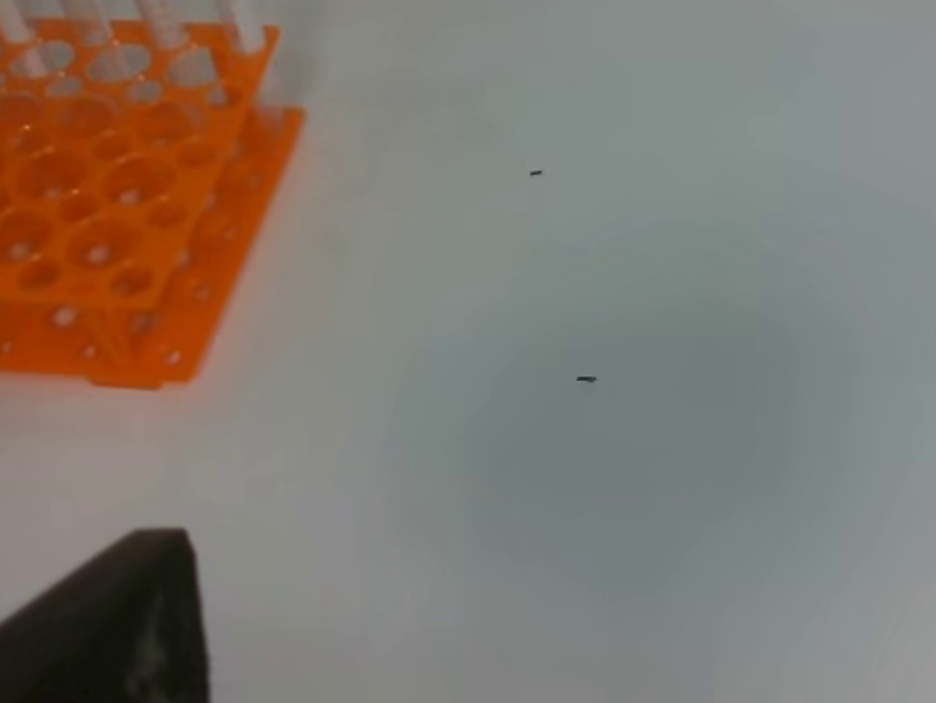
Given the gripper's current pointing direction, how far ahead of the fingertips is the orange test tube rack @ x=119, y=197? Give it in centimeters. No need to be exact.
Answer:
36
What left-right shift would put the TCP in line with the orange test tube rack @ x=119, y=197? Give it in centimeters. No need to be exact.
Answer:
19 to the left
